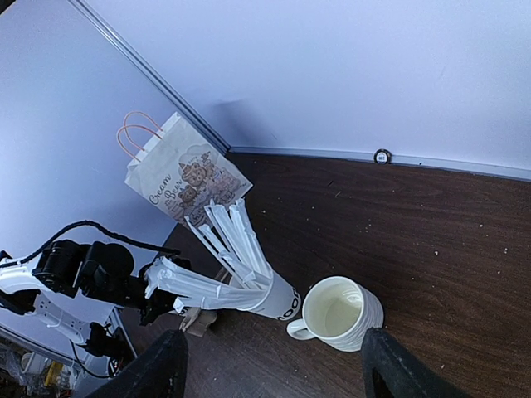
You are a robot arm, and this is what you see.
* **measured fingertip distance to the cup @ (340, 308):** 36cm.
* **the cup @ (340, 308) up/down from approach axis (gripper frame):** 24cm down.
